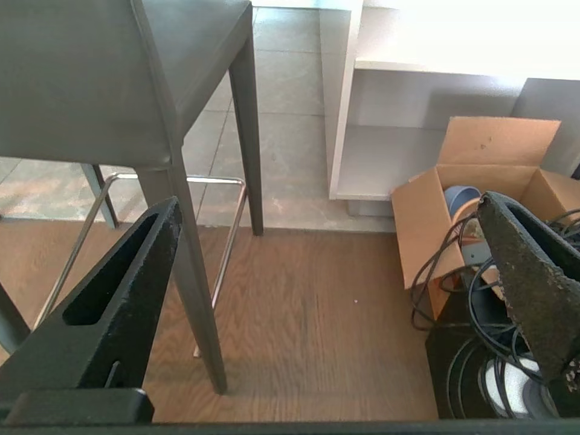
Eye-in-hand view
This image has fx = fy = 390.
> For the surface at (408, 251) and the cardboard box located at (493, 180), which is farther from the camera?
the cardboard box located at (493, 180)
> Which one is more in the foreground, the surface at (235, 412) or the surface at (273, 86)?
the surface at (235, 412)
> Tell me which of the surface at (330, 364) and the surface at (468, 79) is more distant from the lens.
the surface at (468, 79)
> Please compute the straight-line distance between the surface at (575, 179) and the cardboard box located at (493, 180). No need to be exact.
176 mm
